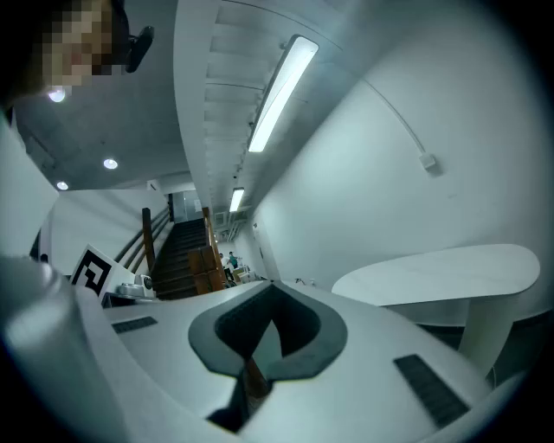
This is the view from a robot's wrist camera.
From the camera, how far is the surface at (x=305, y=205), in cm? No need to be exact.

171 cm

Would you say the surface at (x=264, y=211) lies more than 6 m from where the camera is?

no

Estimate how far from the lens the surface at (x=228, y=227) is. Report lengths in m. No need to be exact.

4.33 m

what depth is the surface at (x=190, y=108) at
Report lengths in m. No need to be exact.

0.75 m

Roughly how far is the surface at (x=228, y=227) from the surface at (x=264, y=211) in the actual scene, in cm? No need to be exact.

204 cm

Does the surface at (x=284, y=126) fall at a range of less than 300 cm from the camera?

yes

